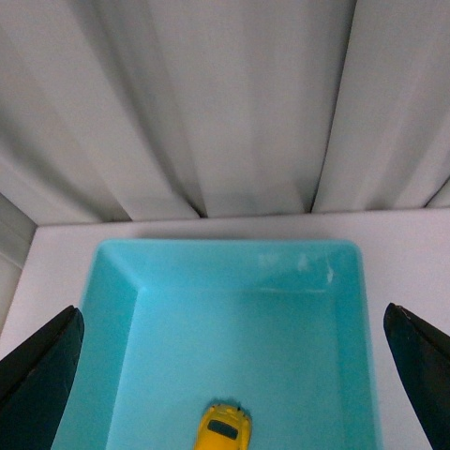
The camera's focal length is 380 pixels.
Q: Along the approach direction, how far is the small yellow beetle toy car past the fingertips? Round it.
A: 12 centimetres
Q: In the direction the gripper is pointing, how far off is the turquoise rectangular plastic bin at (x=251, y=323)? Round it.
A: 22 centimetres
Q: In the wrist camera, up or down from the end effector centerline, how far is the turquoise rectangular plastic bin? Round it.
A: Down by 21 centimetres
Q: How far is the turquoise rectangular plastic bin laterally from where the fingertips are? Round it.
A: Right by 5 centimetres
Q: how about the small yellow beetle toy car, up or down from the tool axis in the gripper cam?
A: Down
